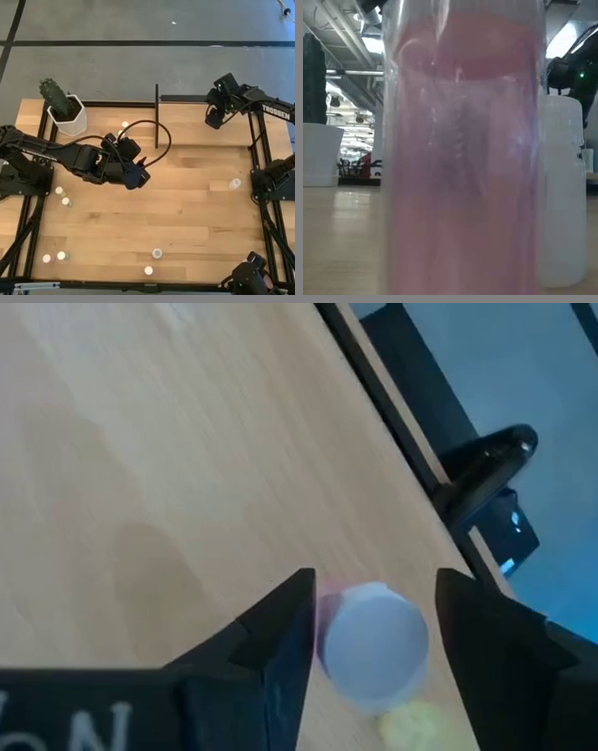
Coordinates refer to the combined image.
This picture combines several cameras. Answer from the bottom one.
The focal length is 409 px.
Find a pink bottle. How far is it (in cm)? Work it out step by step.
Location: (370, 643)
Edges: (342, 694), (407, 599)
Apparent size = √((407 - 342)² + (694 - 599)²) = 115 px
Real size ≈ 2.6 cm
Distance from the camera = focal length × real size / apparent size = 409 × 2.6 / 115 = 9.2 cm
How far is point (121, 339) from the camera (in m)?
0.14
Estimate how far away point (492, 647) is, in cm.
7.5
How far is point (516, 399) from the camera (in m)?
1.25
